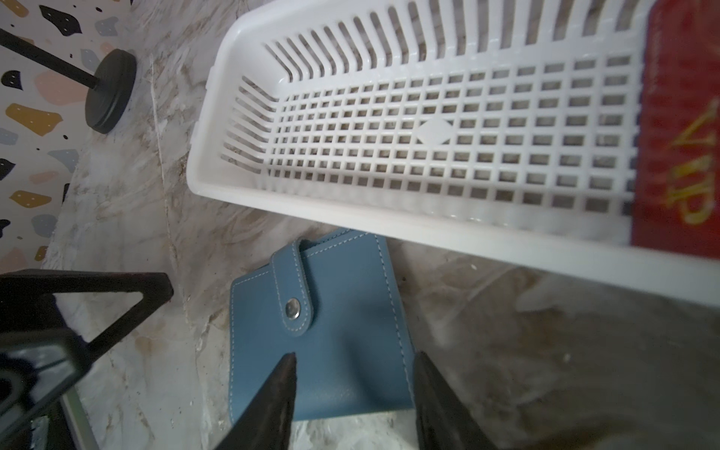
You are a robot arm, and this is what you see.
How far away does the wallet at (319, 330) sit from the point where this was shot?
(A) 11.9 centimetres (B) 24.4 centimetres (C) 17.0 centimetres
(A) 11.9 centimetres
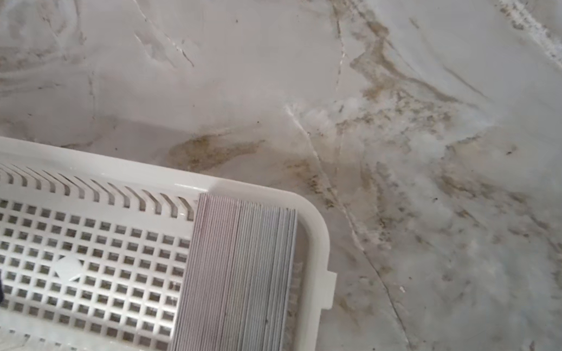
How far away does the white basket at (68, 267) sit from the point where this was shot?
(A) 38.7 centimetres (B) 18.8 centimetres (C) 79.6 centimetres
(B) 18.8 centimetres
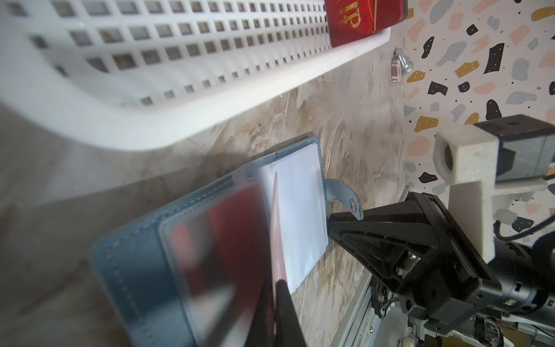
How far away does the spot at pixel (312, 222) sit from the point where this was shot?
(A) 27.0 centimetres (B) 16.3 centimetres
(B) 16.3 centimetres
